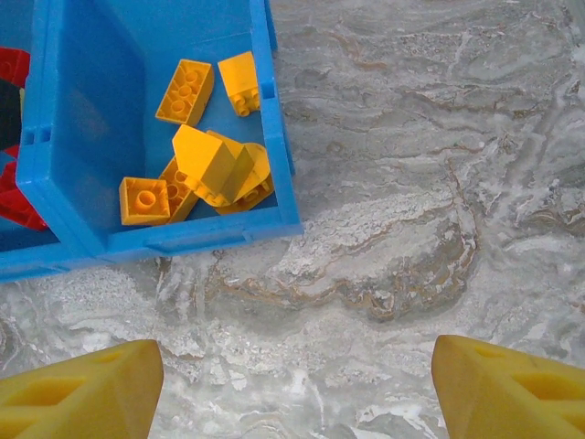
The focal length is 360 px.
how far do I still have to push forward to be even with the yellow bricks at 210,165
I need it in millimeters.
148 millimeters
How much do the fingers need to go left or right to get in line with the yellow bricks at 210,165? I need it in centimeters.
left by 5.3 centimeters
